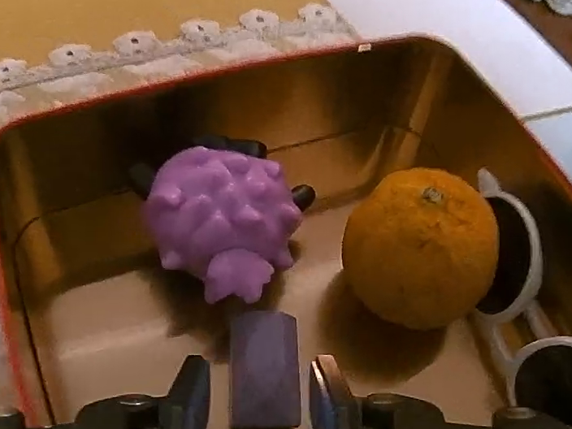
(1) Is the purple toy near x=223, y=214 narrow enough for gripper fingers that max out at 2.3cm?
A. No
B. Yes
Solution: A.
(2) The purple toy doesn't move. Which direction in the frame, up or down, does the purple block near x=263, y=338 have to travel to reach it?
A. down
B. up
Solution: B.
